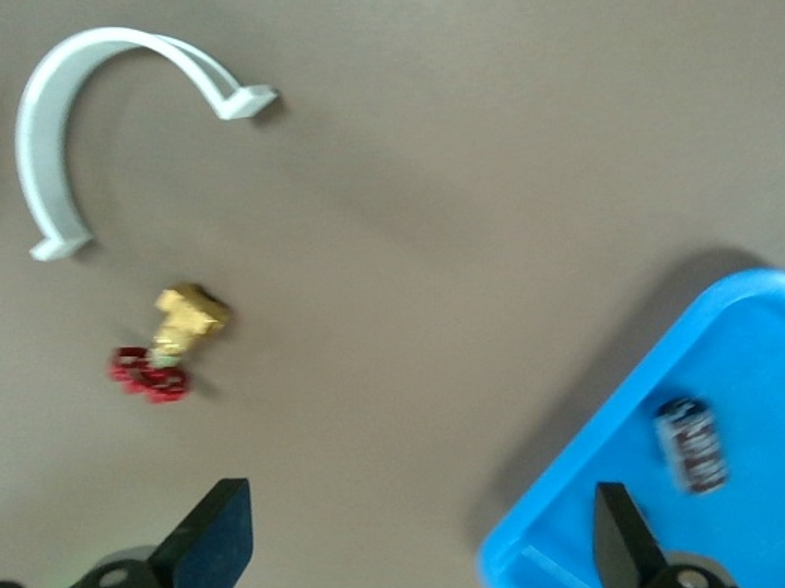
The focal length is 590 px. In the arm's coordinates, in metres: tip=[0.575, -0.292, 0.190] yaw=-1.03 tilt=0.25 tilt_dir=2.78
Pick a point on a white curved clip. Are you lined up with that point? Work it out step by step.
White curved clip: pixel (60, 74)
Spot straight below the gripper: (504, 319)
Error right in the image ≈ -0.269 m
Error up in the image ≈ 0.147 m
Image right, in the arm's axes = (cos(yaw), sin(yaw)) = (cos(-1.03), sin(-1.03)) = (0.515, -0.857)
Image up, in the arm's axes = (-sin(yaw), cos(yaw)) = (0.857, 0.515)
Move = error right × image right + error up × image up = -0.269 × (0.515, -0.857) + 0.147 × (0.857, 0.515) = (-0.013, 0.306) m
New position = tip + move = (0.575, -0.292) + (-0.013, 0.306) = (0.562, 0.014) m
Length of the move = √((-0.013)² + 0.306²) = 0.306 m
Lined up (within 0.02 m)? 0.306 ≥ 0.02, so no
